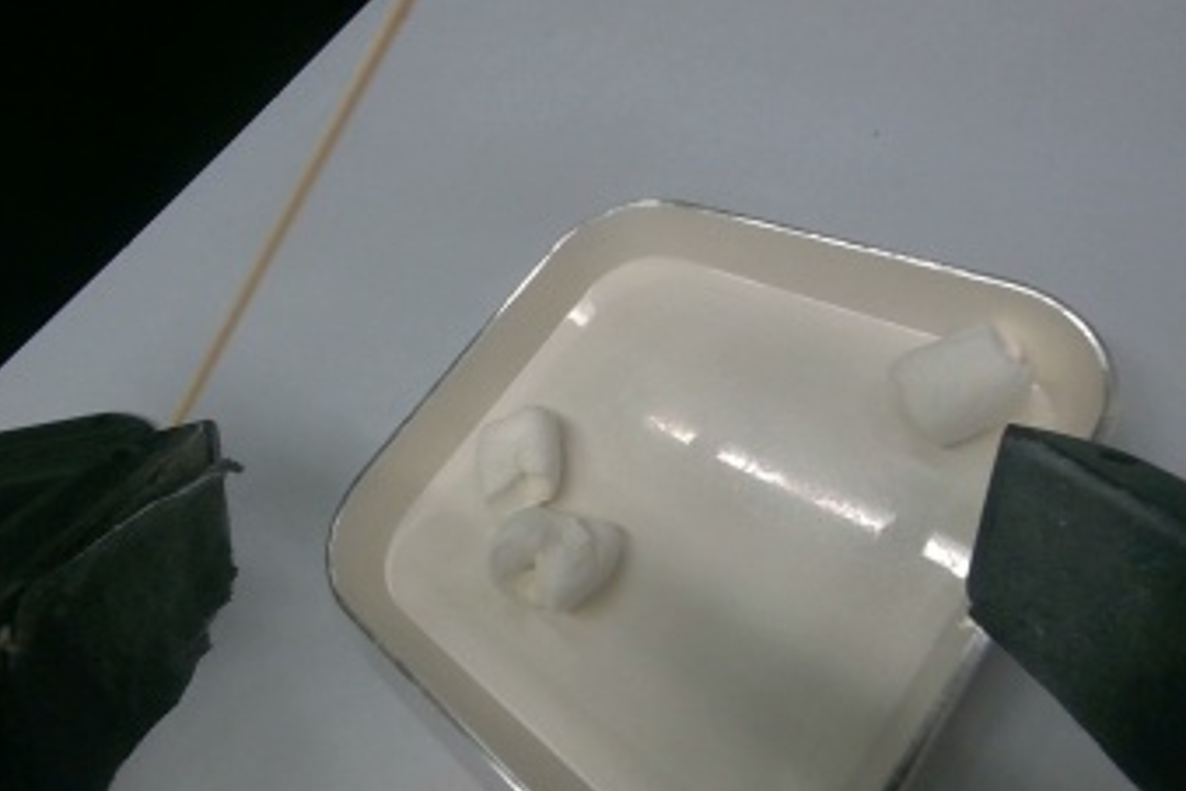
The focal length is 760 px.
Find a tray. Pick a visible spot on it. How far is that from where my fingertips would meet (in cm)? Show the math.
Where the fingertips would meet: pixel (579, 467), depth ≈ 11.2 cm
Tray: pixel (729, 698), depth ≈ 16.2 cm
Forward = object depth - fingertip depth = 16.2 - 11.2 = 5.0 cm
Right of the fingertips ≈ 3.6 cm
Down from the fingertips ≈ 5.3 cm
Total distance = √(forward² + right² + down²) = √(5.0² + 3.6² + 5.3²) = 8.1 cm
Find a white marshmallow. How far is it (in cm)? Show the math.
Pixel: (960, 379)
Edges: (943, 337), (985, 429)
Apparent span = √((985 - 943)² + (429 - 337)²) = 101 px
True span ≈ 2.2 cm
Distance = focal length · true span / apparent span = 760 · 2.2 / 101 = 16.6 cm
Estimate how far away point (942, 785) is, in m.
0.14
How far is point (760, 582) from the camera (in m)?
0.17
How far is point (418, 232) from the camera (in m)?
0.31
